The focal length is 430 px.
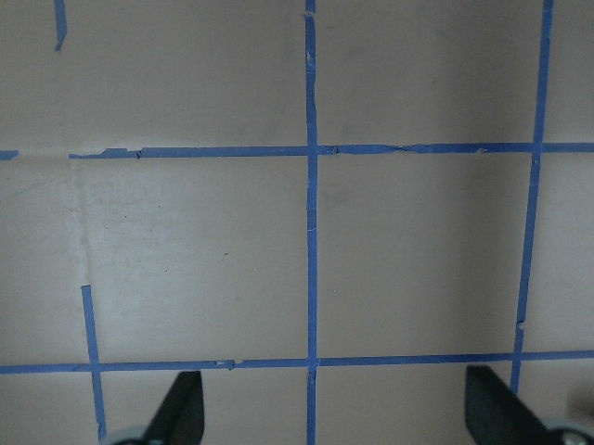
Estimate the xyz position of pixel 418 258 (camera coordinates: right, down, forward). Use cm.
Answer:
(12.8, 4.3, 47.5)

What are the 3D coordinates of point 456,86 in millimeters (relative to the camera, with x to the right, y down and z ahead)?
(158, -137, 442)

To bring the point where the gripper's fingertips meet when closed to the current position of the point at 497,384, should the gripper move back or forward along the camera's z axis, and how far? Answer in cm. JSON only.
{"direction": "back", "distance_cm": 3.1}

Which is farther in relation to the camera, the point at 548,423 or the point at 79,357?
the point at 548,423

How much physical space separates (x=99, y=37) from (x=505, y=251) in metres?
0.480

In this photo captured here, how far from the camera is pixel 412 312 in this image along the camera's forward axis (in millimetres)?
487

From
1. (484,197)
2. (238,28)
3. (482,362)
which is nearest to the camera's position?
(238,28)

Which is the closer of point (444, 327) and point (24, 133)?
point (24, 133)

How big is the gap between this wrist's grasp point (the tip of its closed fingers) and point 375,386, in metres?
0.377

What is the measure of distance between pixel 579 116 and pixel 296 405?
44.8 centimetres

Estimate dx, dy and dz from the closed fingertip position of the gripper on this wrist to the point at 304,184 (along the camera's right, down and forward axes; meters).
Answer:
(-0.008, -0.098, 0.296)

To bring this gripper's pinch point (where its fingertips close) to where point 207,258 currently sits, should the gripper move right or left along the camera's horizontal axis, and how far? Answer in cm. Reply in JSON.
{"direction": "left", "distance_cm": 11.4}

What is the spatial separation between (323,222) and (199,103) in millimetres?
179

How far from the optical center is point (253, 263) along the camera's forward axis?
1.543 ft

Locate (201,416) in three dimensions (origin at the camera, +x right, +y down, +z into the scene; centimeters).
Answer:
(-3.4, 6.7, 14.6)

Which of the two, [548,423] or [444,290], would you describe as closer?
[444,290]

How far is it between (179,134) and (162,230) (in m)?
0.103

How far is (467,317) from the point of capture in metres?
0.490

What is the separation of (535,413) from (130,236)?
51.9cm

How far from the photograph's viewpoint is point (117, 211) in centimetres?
45.4

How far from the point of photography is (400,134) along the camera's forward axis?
0.449 metres

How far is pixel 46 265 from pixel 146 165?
0.513 ft

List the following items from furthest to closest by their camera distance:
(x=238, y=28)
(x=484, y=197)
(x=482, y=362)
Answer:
(x=482, y=362), (x=484, y=197), (x=238, y=28)

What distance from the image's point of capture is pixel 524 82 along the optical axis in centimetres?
44.3

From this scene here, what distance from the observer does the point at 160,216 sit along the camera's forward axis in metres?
0.457

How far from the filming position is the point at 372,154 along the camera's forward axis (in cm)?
45.2

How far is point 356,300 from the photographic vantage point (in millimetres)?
482
